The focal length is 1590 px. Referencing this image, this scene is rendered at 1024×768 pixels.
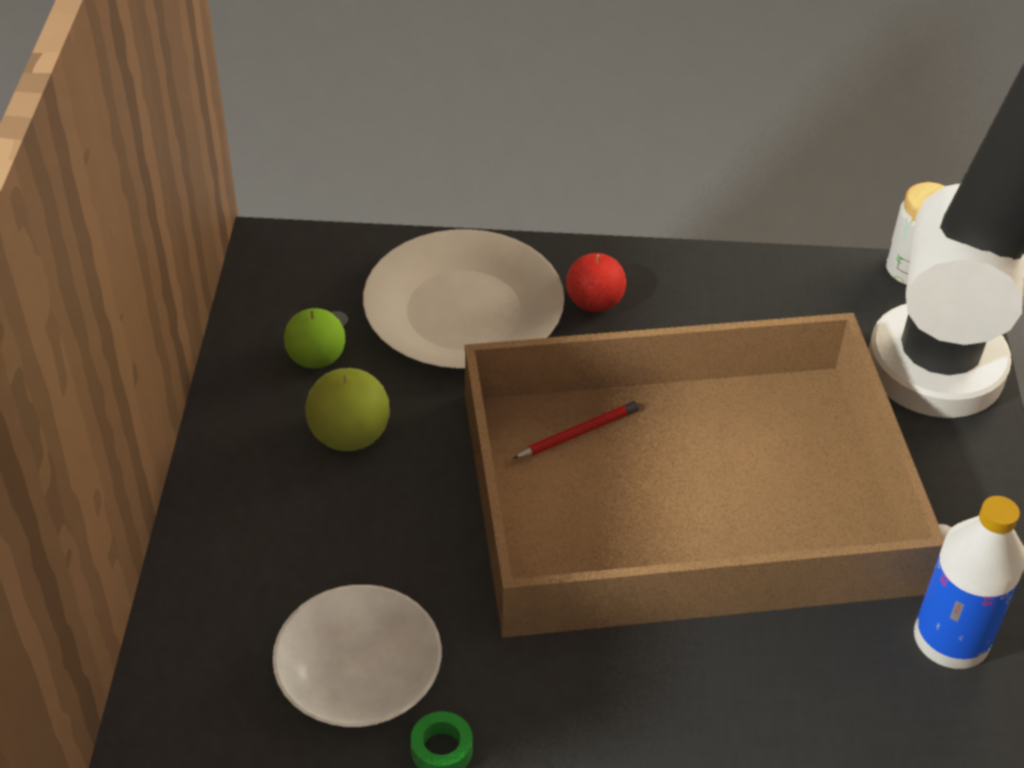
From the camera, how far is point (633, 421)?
5.291 feet

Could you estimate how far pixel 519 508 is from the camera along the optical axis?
5.028 feet

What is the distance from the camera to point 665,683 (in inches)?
55.26

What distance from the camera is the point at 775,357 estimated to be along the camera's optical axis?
1644 millimetres

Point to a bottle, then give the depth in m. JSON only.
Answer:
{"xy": [971, 586], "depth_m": 1.336}

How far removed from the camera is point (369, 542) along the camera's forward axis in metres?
1.505

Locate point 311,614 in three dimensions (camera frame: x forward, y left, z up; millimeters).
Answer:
(1416, 179, -206)

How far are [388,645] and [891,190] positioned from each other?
6.723 feet

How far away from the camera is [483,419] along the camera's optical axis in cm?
151.4

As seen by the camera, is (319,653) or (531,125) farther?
(531,125)

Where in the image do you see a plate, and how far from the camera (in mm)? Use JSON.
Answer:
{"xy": [461, 294], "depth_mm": 1735}

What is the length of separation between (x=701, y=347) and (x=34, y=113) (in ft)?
2.448

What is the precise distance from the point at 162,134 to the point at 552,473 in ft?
1.617

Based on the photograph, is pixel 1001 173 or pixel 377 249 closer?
pixel 1001 173

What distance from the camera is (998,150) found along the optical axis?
1.433 metres

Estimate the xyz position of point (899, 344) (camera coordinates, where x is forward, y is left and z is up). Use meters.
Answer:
(1.650, -0.403, 0.041)

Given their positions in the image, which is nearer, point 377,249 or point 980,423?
point 980,423

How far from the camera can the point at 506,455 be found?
1.578m

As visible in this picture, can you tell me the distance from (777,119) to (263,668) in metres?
2.219
